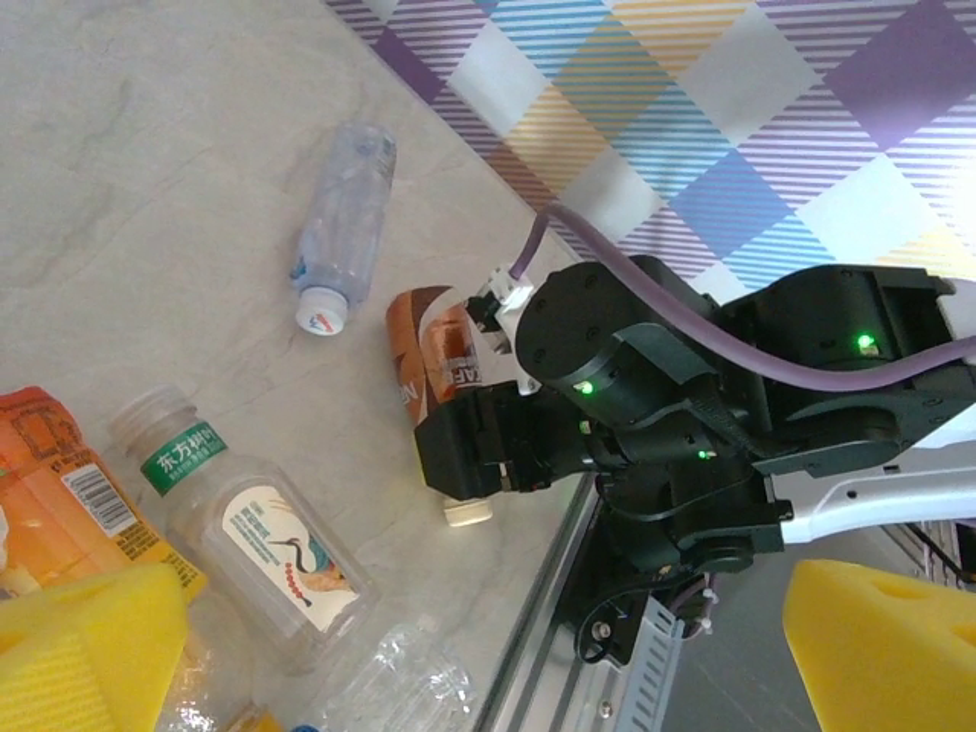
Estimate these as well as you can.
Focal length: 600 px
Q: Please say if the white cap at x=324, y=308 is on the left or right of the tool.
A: Left
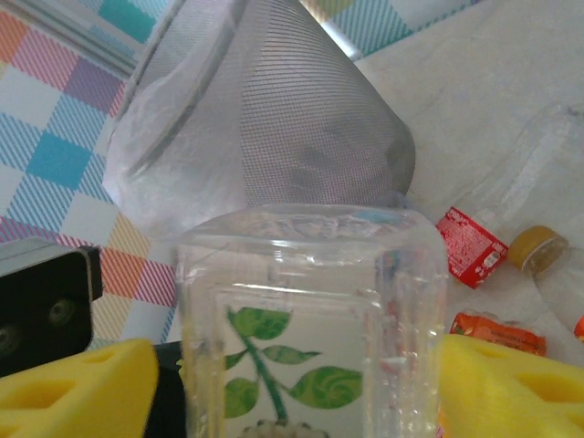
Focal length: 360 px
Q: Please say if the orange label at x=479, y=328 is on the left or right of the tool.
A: Right
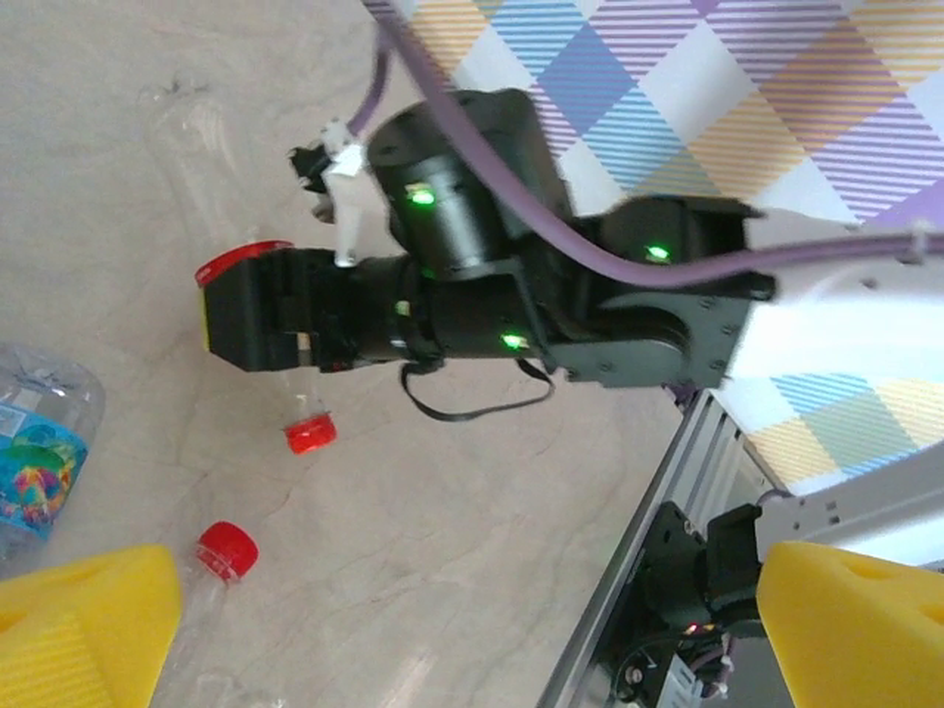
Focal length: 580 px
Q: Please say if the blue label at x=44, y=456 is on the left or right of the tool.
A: Left
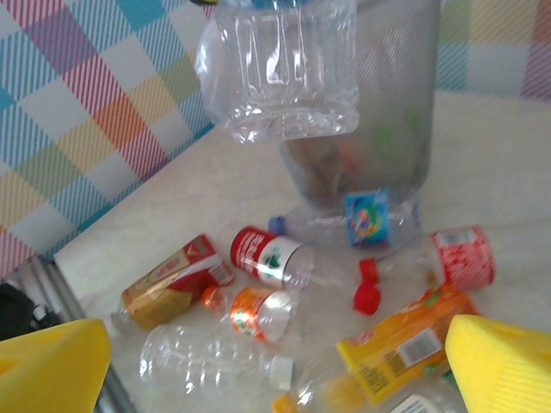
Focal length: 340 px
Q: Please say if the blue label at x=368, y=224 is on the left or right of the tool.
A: Right
